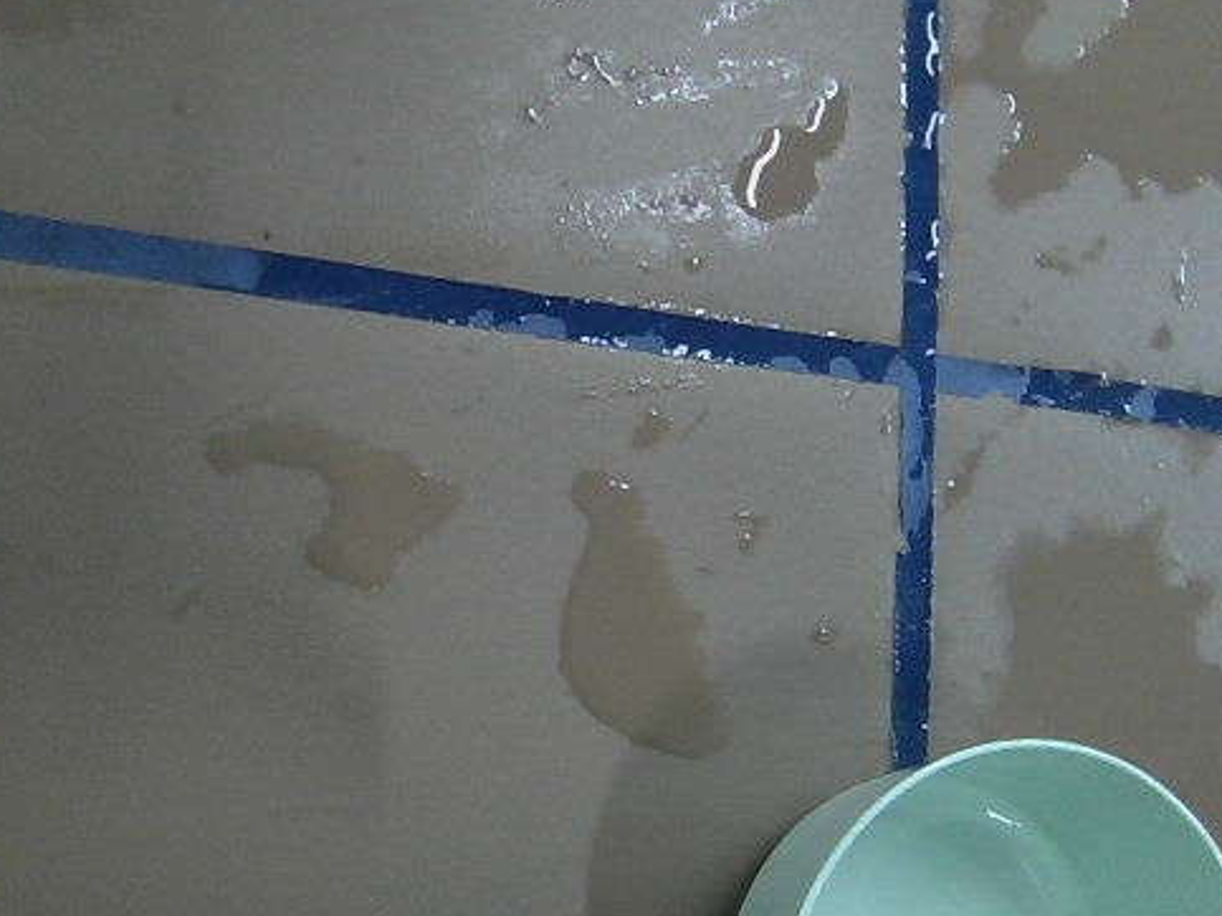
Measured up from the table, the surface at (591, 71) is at 0.0 centimeters.
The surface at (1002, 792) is 2.0 centimeters above the table.
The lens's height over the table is 24.8 centimeters.
